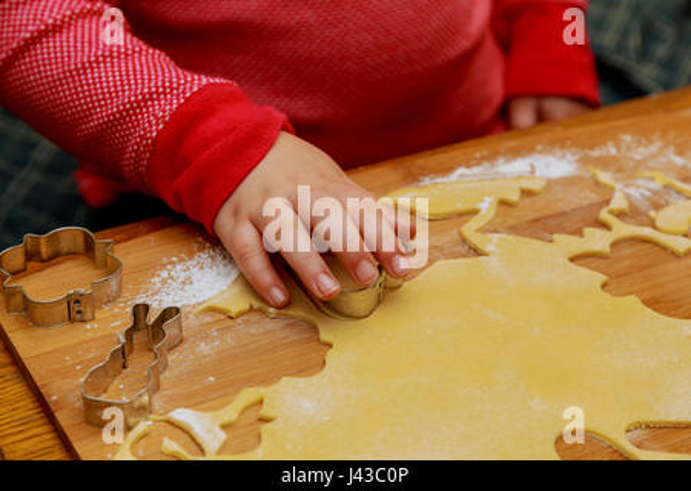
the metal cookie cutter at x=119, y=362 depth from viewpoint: 521 millimetres.
